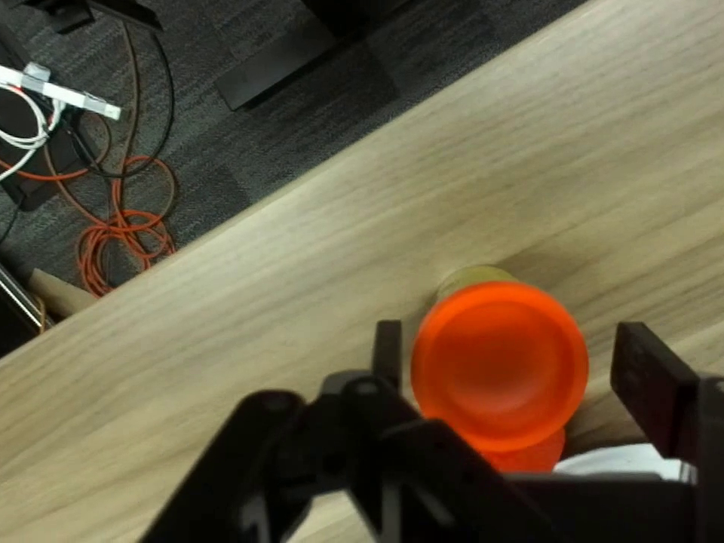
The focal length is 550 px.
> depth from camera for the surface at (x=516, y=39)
116 centimetres
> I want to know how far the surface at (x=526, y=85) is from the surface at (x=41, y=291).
150 centimetres
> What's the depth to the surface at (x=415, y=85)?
121 centimetres
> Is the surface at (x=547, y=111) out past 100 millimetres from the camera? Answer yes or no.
Yes
